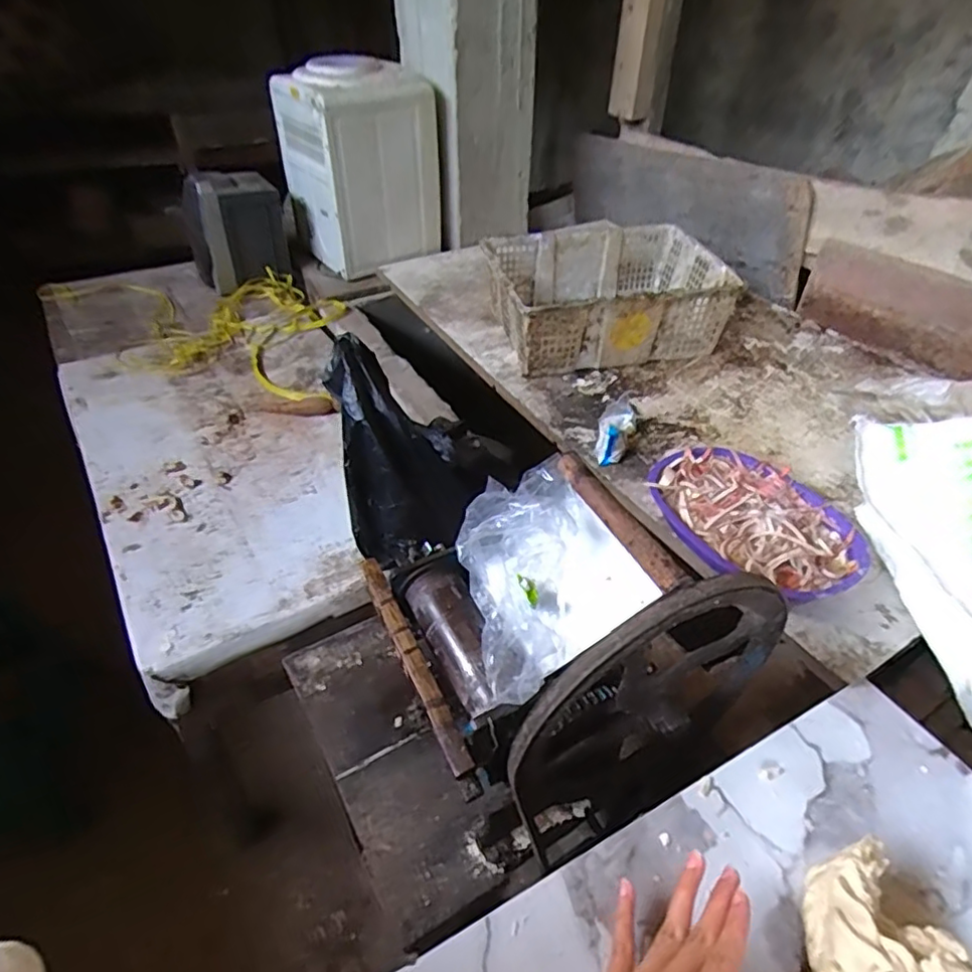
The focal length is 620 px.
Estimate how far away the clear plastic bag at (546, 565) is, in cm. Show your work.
Endpoints: (471, 502), (584, 651)
Physical size: about 16.2 cm
Size in pixels = sqrt((584 - 471)^2 + (651 - 502)^2) = 187 px
Distance = focal length * physical size / size in pixels = 620 * 16.2 / 187 = 53.7 cm
